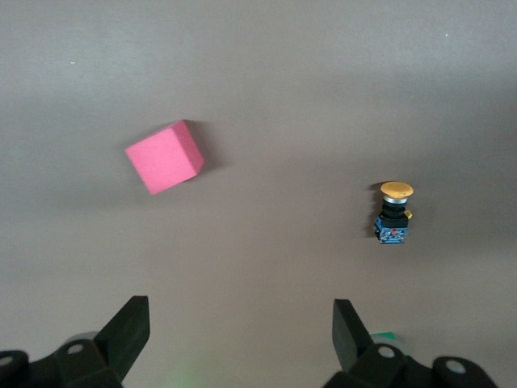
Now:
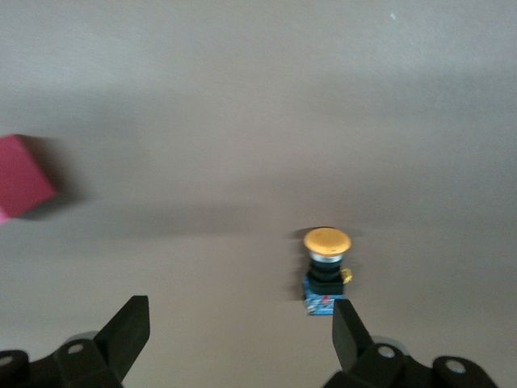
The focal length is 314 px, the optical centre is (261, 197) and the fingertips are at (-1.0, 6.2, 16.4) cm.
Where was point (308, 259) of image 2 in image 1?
[381, 202]
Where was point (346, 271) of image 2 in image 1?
[408, 211]
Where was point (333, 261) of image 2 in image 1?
[400, 202]
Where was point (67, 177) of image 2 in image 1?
[214, 149]
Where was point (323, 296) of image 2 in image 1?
[392, 229]
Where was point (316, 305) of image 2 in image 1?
[387, 236]
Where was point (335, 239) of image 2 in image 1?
[402, 187]
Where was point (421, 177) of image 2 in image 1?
[461, 144]
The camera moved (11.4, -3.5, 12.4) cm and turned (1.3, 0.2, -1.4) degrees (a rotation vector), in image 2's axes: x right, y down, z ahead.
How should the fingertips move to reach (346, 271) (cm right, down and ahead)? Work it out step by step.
Same point in image 1: (408, 211)
Lens distortion: small
Without the rotation = (408, 211) rotated by (-1.3, -0.2, 1.4) degrees = (406, 222)
Parallax in x = 406 - 346 = 60 px
Pixels from centre = 406 - 261 = 145 px
Depth = (focal length * move right - pixels from centre * move ahead) / parallax = (314 * 11.4 - 145 * 12.4) / 60 = (3579.6 - 1798) / 60 = 1781.6 / 60 = 29.7 cm
Right of the camera = (x - centre x) * depth / focal length = (346 - 261) * 29.7 / 314 = 8.0 cm
Down from the camera = (y - centre y) * depth / focal length = (271 - 197) * 29.7 / 314 = 7.0 cm
Offset = (right, down, depth) - fingertips = (8.0, 7.0, 29.7) - (-1.0, 6.2, 16.4) = (9.0, 0.8, 13.3) cm
Would the fingertips close on that exact spot? no
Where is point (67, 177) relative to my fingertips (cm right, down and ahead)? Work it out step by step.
Same point in image 1: (214, 149)
Lens distortion: small
Without the rotation = (214, 149) rotated by (-1.3, -0.2, 1.4) degrees = (214, 155)
Parallax in x = 214 - 67 = 147 px
Pixels from centre = 214 - 261 = -47 px
Depth = (focal length * move right - pixels from centre * move ahead) / parallax = (314 * 11.4 - (-47) * 12.4) / 147 = (3579.6 - (-582.8)) / 147 = 4162.4 / 147 = 28.3 cm
Right of the camera = (x - centre x) * depth / focal length = (67 - 261) * 28.3 / 314 = -17.5 cm
Down from the camera = (y - centre y) * depth / focal length = (177 - 197) * 28.3 / 314 = -1.8 cm
Offset = (right, down, depth) - fingertips = (-17.5, -1.8, 28.3) - (-1.0, 6.2, 16.4) = (-16.5, -8.0, 11.9) cm
Would the fingertips close on that exact spot? no
